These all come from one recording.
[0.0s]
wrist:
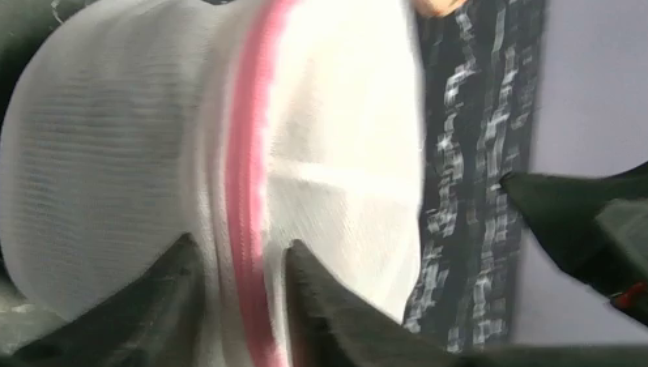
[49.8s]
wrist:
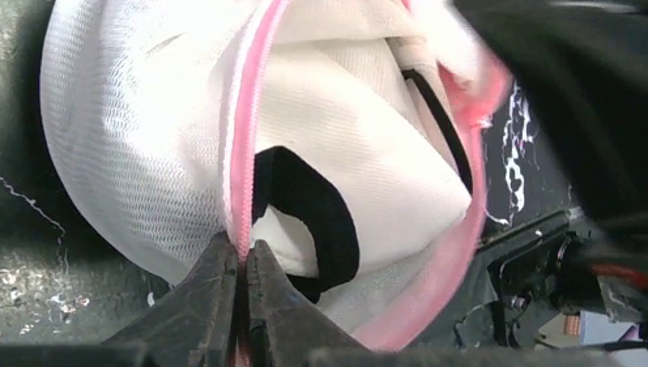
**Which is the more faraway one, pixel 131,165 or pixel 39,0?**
pixel 39,0

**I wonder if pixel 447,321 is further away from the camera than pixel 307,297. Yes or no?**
yes

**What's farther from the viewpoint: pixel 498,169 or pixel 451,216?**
pixel 498,169

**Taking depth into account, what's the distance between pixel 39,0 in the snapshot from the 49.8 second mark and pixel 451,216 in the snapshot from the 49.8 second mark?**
0.180 m

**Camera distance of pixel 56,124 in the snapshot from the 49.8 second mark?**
0.173 m

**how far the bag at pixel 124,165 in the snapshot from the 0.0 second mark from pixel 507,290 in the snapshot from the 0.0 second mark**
0.622 m

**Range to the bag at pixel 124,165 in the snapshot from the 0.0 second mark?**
0.151 m

